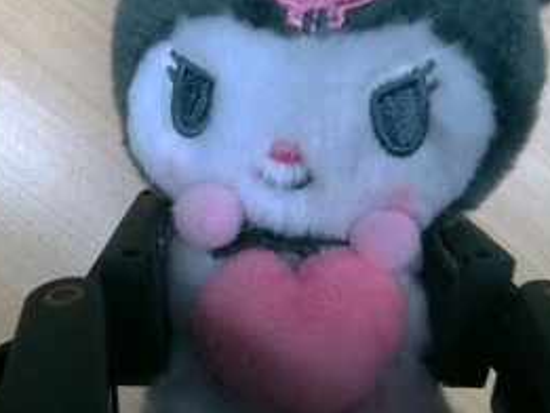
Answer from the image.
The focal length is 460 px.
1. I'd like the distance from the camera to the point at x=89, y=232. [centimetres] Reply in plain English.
Roughly 16.0 cm from the viewpoint.
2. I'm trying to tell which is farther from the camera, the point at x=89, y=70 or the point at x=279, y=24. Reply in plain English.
I'd go with the point at x=89, y=70.
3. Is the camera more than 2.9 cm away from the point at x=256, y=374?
yes
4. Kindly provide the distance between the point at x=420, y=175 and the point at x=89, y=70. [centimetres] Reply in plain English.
approx 12.5 cm
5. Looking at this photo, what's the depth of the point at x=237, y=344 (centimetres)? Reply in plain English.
Somewhere near 7.2 cm.
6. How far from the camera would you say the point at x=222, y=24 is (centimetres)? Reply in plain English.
7.0 cm or so.
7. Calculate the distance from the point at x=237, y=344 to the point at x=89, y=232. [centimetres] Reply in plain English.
About 10.7 cm apart.
